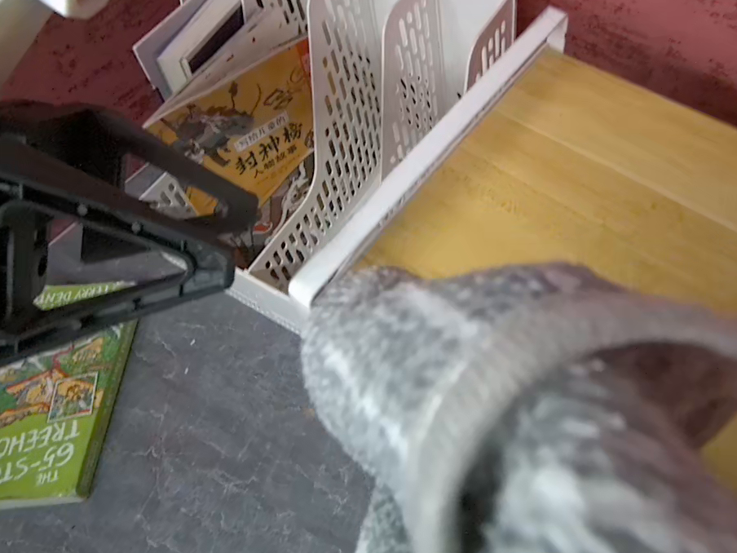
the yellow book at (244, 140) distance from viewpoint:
536 mm
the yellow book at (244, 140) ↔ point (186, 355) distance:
231 mm
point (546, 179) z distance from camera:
256 mm
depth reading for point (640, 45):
454 mm
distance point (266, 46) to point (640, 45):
354 mm
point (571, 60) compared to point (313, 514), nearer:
Point (571, 60)
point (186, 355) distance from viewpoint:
642 mm
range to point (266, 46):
525 mm
